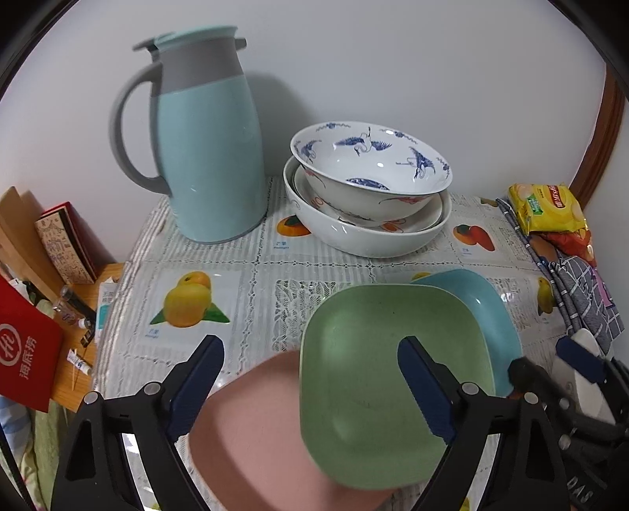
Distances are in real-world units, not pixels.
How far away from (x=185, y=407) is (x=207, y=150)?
0.21 metres

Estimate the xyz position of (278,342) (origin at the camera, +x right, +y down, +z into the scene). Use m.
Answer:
(-0.032, 0.076, 0.201)

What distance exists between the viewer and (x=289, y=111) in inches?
11.66

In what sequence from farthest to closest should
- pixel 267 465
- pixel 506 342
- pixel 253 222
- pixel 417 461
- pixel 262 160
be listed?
pixel 253 222 > pixel 262 160 > pixel 506 342 > pixel 267 465 > pixel 417 461

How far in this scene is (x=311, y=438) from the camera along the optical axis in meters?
0.11

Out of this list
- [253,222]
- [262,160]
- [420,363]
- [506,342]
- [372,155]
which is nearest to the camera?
[420,363]

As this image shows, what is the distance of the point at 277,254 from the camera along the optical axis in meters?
0.27

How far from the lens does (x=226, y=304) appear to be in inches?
8.68

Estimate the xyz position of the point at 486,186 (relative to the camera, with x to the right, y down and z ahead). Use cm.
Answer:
(35.1, -14.9, 39.4)

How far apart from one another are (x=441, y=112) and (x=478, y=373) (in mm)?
362

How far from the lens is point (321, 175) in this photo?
20.0 centimetres

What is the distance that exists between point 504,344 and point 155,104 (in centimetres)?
41.1

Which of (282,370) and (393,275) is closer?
(282,370)

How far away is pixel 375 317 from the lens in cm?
17.7

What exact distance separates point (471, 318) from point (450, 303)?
22 millimetres

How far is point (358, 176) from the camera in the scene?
314mm

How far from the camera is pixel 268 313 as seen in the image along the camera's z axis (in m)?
0.22

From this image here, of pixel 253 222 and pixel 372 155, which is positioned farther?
pixel 372 155

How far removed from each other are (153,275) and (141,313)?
4.9 cm

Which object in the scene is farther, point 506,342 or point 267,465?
point 506,342

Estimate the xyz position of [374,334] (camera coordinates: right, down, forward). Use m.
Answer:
(0.045, 0.060, 0.173)

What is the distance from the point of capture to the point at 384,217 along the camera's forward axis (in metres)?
0.22

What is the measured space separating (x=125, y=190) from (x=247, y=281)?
0.34 metres
